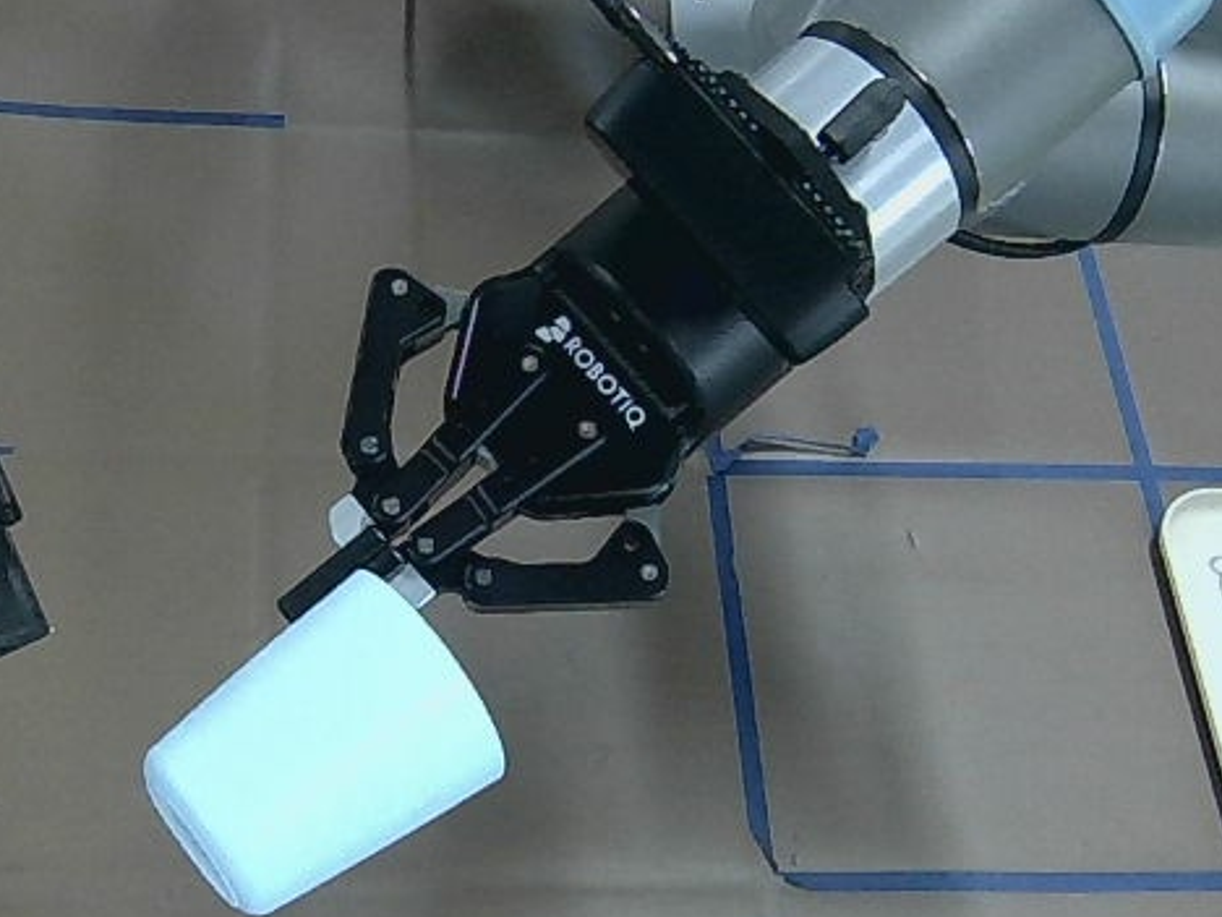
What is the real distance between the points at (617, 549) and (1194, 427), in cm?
62.0
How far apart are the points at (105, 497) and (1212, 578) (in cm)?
58.3
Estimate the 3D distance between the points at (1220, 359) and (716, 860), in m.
0.445
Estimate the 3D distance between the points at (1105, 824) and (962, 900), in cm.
8.9
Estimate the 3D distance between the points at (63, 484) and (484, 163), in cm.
32.9
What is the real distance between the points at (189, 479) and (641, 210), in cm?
47.5
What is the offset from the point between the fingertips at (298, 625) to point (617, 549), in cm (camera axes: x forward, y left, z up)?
-1.1, -9.3, 2.2
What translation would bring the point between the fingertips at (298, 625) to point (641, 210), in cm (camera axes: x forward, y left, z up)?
-1.9, -9.9, 11.9
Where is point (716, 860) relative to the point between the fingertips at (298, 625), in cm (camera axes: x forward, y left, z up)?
32.8, -18.0, -11.5
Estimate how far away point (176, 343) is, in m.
1.003
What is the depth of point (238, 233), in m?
1.044
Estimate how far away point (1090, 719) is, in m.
0.916
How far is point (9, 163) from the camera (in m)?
1.059
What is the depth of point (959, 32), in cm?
51.5
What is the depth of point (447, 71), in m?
1.114
